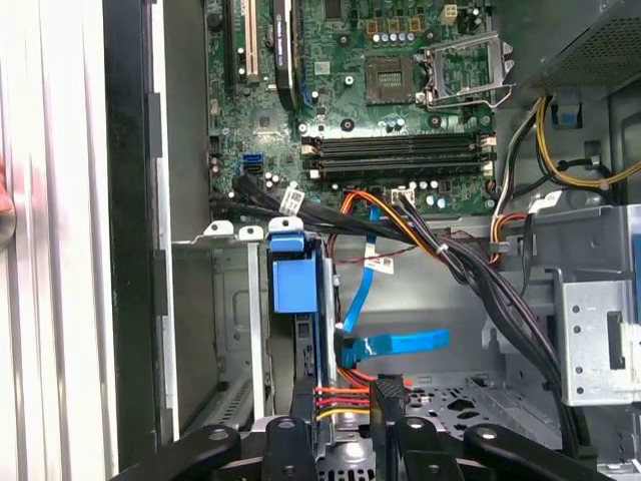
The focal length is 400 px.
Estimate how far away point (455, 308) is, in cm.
35.7
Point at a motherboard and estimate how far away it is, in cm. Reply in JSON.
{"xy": [328, 89], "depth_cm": 34.6}
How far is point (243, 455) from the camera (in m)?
0.103
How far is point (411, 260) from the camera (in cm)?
36.0
